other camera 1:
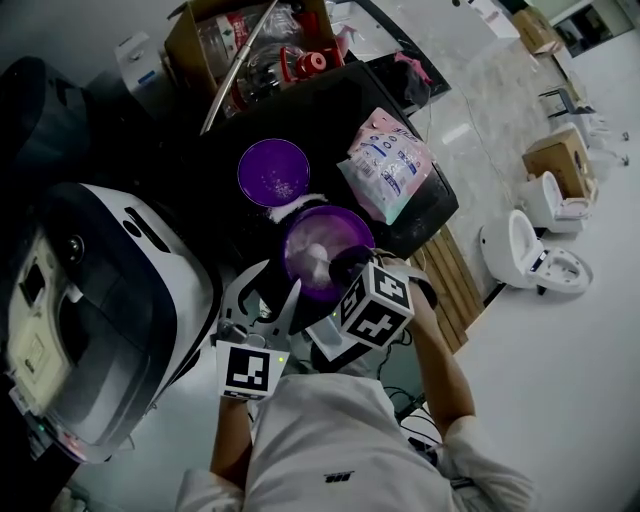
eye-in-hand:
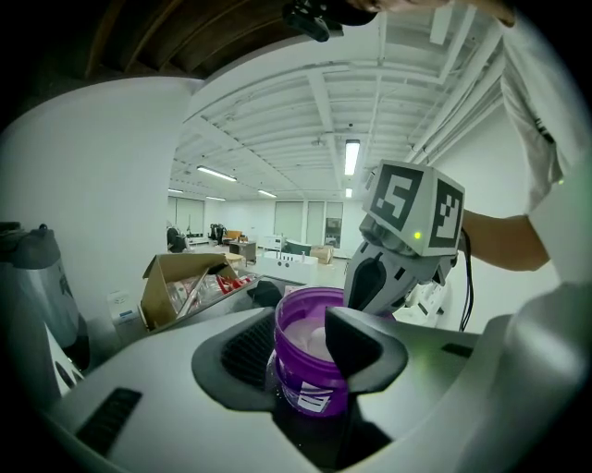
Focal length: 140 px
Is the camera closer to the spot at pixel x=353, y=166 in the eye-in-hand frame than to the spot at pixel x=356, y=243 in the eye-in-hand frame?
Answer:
Yes
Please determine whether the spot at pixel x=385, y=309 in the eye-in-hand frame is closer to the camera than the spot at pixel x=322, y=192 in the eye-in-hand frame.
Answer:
Yes
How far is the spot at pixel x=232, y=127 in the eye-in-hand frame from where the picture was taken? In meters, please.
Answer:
1.79 m, roughly.
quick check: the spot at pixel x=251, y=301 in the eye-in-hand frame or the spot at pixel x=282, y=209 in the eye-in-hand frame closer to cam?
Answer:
The spot at pixel x=251, y=301 in the eye-in-hand frame is closer.
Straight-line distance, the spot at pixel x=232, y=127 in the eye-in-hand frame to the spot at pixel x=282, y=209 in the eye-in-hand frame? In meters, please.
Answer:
About 3.30 m apart.
